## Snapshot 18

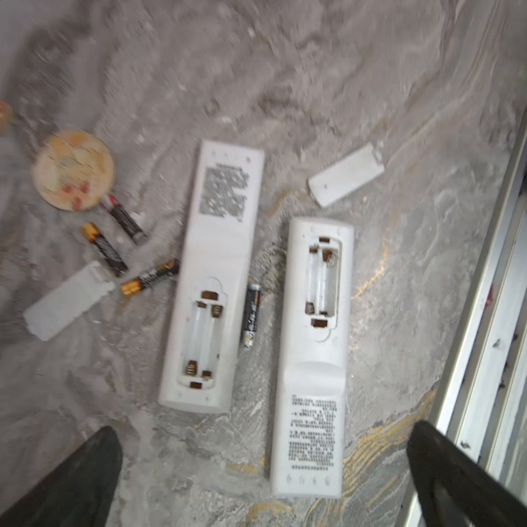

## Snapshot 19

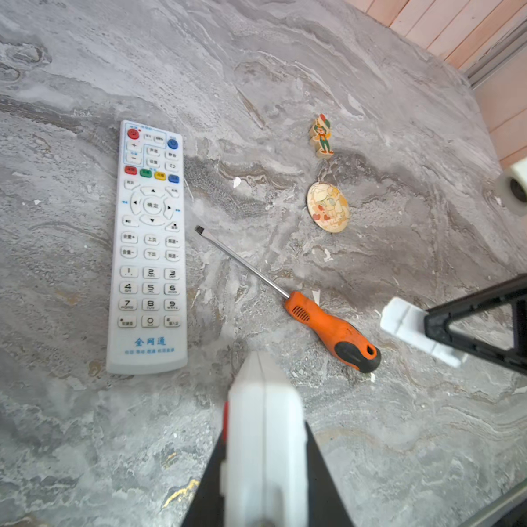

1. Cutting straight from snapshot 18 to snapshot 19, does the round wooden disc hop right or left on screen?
right
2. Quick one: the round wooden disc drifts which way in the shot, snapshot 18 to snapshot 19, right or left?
right
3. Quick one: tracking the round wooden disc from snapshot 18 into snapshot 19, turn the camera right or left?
right
